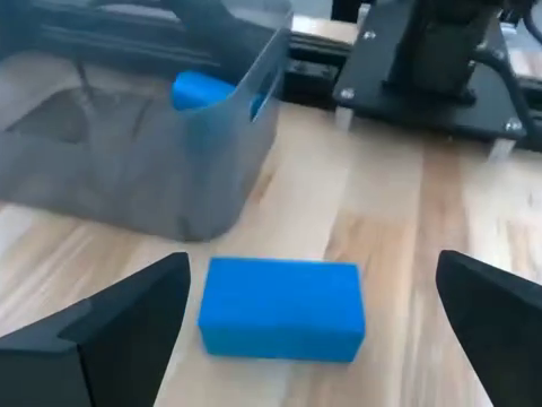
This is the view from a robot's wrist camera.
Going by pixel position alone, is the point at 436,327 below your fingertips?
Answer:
Yes.
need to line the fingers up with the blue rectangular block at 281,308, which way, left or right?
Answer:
To grasp the blue rectangular block at 281,308, the jaws have to slide left.
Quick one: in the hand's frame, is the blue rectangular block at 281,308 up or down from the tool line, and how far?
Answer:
The gripper's vertical error to the blue rectangular block at 281,308, expressed in its own frame, is 2.7 cm down.
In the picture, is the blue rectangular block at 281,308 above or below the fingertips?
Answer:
In the picture, the blue rectangular block at 281,308 is below the fingertips.
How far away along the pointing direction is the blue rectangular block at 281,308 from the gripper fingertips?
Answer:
Counting only the direction the gripper points, the blue rectangular block at 281,308 is ahead of the jaw tips by 1.7 cm.
